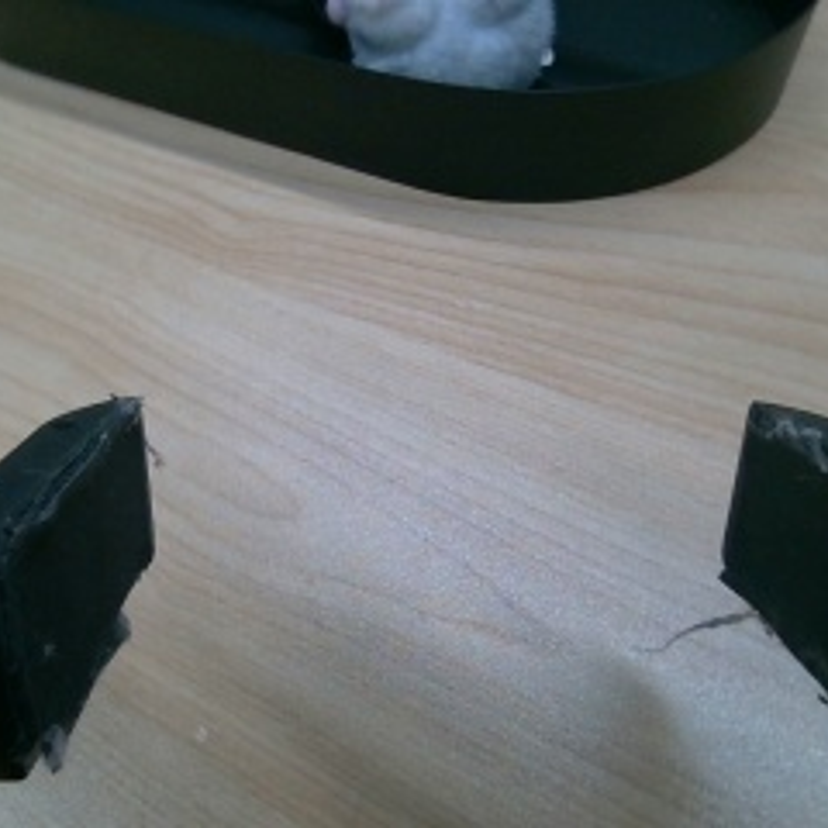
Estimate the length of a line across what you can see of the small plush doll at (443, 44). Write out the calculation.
Actual span ≈ 4.9 cm
Edges: (353, 44), (550, 44)
Apparent span = 550 − 353 = 197 px
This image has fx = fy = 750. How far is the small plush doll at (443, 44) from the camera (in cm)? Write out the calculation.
Depth = focal length × actual span / apparent span = 750 × 4.9 / 197 = 18.7 cm
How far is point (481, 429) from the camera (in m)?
0.147
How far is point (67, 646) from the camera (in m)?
0.074
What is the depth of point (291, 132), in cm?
20.1
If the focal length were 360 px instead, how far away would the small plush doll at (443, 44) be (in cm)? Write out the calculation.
Depth = focal length × actual span / apparent span = 360 × 4.9 / 197 = 9.0 cm
